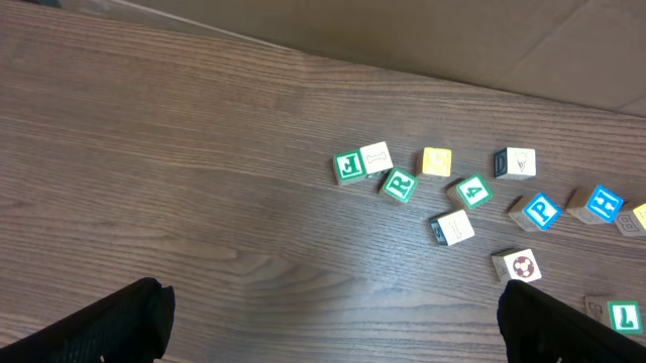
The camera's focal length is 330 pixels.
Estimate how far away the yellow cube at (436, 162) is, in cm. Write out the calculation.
True size ≈ 3.5 cm
Endpoints: (418, 161), (450, 163)
Apparent size = sqrt((450 - 418)^2 + (163 - 161)^2) = 32 px
Depth = focal length * true size / apparent size = 330 * 3.5 / 32 = 36.1 cm
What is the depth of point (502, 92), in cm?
40.4
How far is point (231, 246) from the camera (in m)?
0.37
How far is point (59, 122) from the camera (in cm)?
40.2
